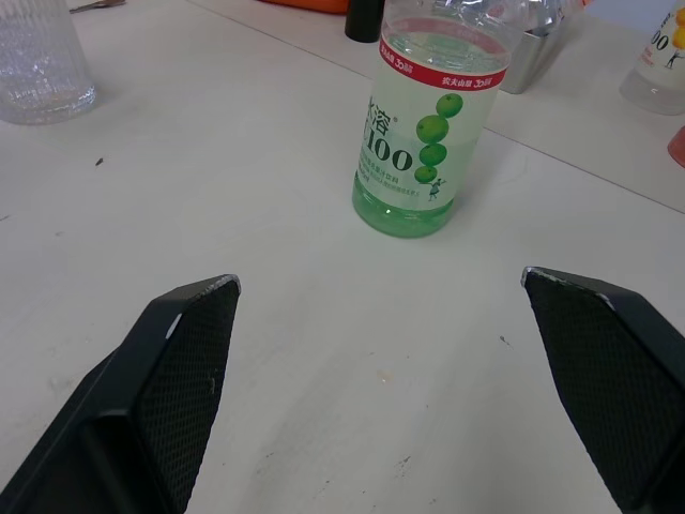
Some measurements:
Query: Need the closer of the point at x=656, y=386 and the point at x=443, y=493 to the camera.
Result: the point at x=656, y=386
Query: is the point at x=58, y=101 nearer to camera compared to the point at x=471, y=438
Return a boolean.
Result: false
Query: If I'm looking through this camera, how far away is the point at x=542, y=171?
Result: 312 millimetres
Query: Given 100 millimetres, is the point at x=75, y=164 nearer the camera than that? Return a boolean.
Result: false
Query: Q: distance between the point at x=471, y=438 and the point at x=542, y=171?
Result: 219 millimetres
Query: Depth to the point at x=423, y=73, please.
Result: 187 millimetres
